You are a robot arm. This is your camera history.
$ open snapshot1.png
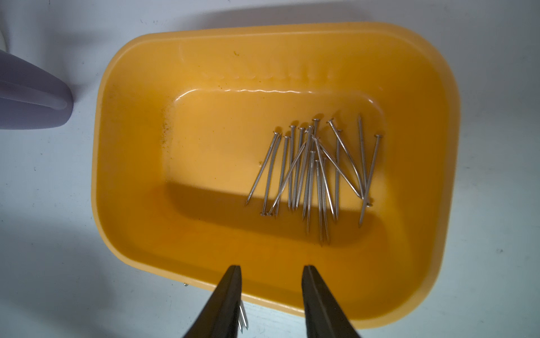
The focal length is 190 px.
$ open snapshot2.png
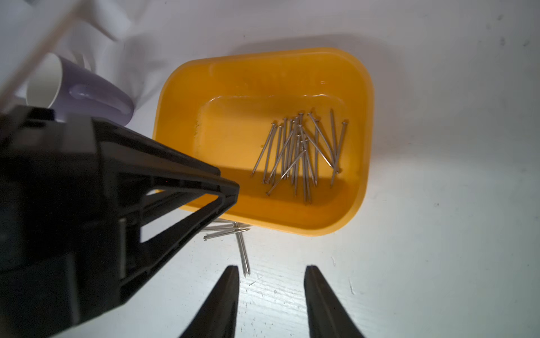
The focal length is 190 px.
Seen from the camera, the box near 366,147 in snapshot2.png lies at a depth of sixteen centimetres.
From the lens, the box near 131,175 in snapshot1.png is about seventeen centimetres away.
